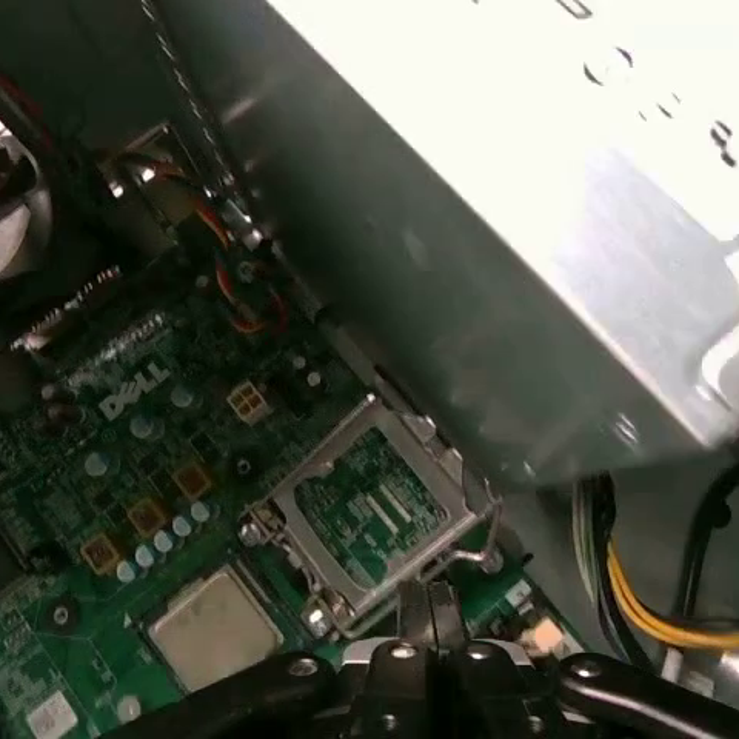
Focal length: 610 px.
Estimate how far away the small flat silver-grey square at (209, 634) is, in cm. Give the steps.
Real span ≈ 3.4 cm
Endpoints: (166, 662), (259, 602)
Span in pixels = √((259 - 166)² + (662 - 602)²) = 111 px
Depth = focal length · real span / span in pixels = 610 · 3.4 / 111 = 18.7 cm
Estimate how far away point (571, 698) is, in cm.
9.7
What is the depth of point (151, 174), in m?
0.198
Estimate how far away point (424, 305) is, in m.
0.117
